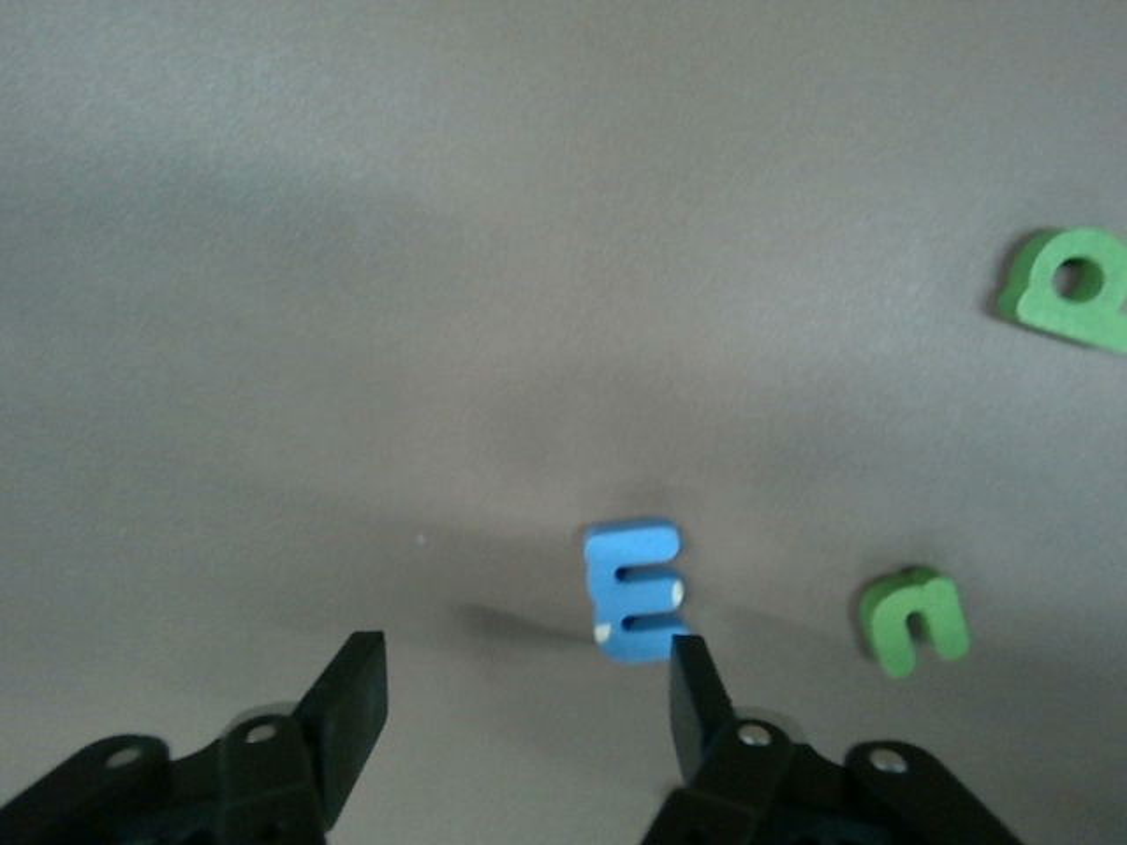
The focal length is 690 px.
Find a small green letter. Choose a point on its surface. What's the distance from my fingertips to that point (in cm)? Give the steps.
Where the fingertips would meet: pixel (526, 688), depth: about 16.4 cm
Small green letter: pixel (925, 594), depth: about 17.4 cm
Forward = object depth - fingertip depth = 17.4 - 16.4 = 1.0 cm
Right of the fingertips: about 10.2 cm
Down from the fingertips: about -2.0 cm
Distance = sqrt(forward^2 + right^2 + down^2) = sqrt(1.0^2 + 10.2^2 + (-2.0)^2) = 10.4 cm
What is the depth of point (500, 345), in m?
0.168
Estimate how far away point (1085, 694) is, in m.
0.187
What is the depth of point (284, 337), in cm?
16.8
